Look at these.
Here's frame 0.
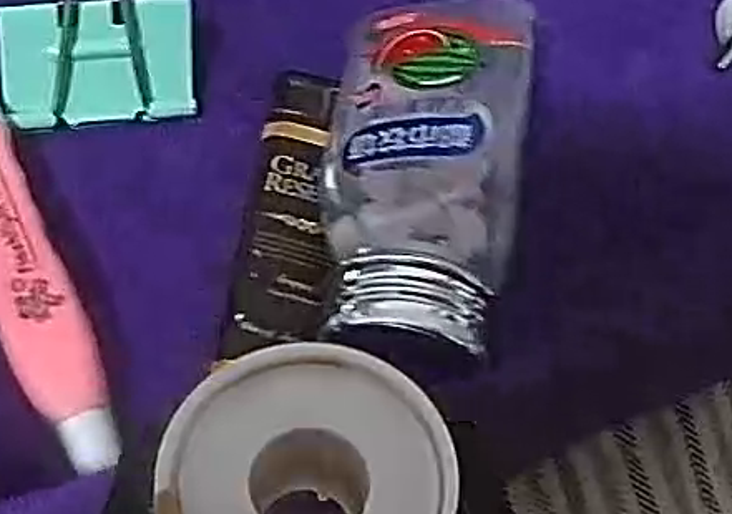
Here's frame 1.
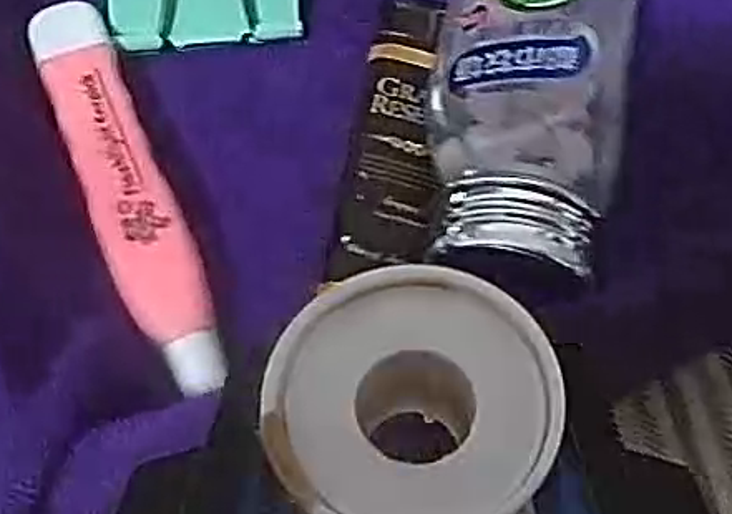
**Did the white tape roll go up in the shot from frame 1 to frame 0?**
No.

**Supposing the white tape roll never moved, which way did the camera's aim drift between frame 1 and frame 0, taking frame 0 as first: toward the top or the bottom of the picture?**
The bottom.

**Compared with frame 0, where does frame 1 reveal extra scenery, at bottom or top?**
Bottom.

